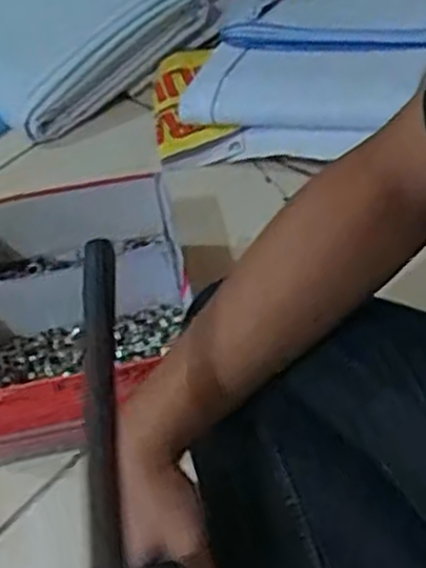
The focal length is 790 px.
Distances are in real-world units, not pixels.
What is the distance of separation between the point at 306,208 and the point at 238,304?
7.2 centimetres

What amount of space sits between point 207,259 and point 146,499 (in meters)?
0.420

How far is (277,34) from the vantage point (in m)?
0.999

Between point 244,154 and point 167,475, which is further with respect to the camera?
point 244,154

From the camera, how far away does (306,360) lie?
512 mm

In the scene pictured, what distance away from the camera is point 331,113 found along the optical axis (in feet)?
3.103

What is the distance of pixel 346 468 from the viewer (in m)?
0.490

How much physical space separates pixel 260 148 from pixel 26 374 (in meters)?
0.403

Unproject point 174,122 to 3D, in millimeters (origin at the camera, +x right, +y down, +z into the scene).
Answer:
(-48, -204, 995)

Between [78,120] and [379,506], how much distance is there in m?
0.733

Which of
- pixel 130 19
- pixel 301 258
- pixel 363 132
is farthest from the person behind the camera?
pixel 130 19

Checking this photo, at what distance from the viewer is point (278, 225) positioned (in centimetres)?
48.1

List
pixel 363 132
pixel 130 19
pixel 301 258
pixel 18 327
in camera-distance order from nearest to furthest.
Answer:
pixel 301 258
pixel 18 327
pixel 363 132
pixel 130 19

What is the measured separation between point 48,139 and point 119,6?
19.4 cm

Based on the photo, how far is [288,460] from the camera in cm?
49.0

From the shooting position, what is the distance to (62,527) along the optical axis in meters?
0.678

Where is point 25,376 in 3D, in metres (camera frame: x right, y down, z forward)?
(-0.173, 0.086, 0.741)

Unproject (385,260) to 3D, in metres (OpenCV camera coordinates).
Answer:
(0.107, -0.015, 0.479)

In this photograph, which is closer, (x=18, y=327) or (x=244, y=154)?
(x=18, y=327)

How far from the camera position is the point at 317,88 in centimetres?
94.8

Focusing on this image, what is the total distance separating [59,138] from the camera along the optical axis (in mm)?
1049

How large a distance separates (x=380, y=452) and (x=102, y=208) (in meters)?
0.472
